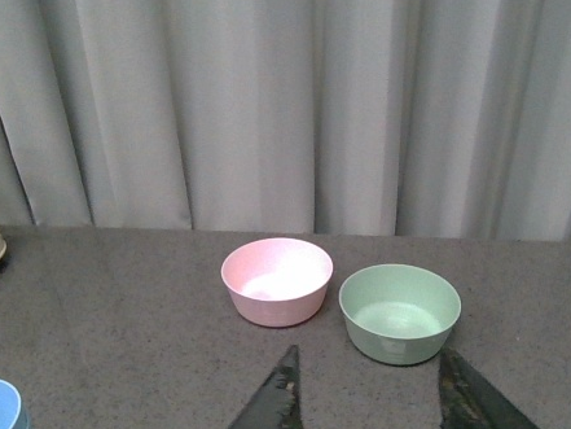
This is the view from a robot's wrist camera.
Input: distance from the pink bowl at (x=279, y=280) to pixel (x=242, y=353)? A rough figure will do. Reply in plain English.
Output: In the real scene, the pink bowl at (x=279, y=280) and pixel (x=242, y=353) are separated by 12 centimetres, point to point.
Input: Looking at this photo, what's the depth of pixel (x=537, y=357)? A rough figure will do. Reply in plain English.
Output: Measured from the camera, pixel (x=537, y=357) is 48 centimetres away.
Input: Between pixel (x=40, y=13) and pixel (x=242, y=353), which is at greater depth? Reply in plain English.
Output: Between pixel (x=40, y=13) and pixel (x=242, y=353), the more distant from the lens is pixel (x=40, y=13).
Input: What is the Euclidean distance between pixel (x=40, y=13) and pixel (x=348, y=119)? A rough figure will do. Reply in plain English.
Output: Taking depth into account, pixel (x=40, y=13) and pixel (x=348, y=119) are 39 centimetres apart.
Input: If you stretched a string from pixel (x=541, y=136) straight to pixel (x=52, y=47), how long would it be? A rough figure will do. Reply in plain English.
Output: The real-world distance between pixel (x=541, y=136) and pixel (x=52, y=47) is approximately 62 centimetres.
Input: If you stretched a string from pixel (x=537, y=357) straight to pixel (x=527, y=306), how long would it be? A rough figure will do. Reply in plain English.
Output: A string stretched from pixel (x=537, y=357) to pixel (x=527, y=306) would measure 8 centimetres.
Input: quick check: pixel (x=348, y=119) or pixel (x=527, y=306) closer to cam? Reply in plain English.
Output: Of pixel (x=348, y=119) and pixel (x=527, y=306), nearest the camera position is pixel (x=527, y=306).
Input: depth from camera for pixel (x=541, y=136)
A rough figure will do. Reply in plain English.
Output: The depth of pixel (x=541, y=136) is 65 centimetres.
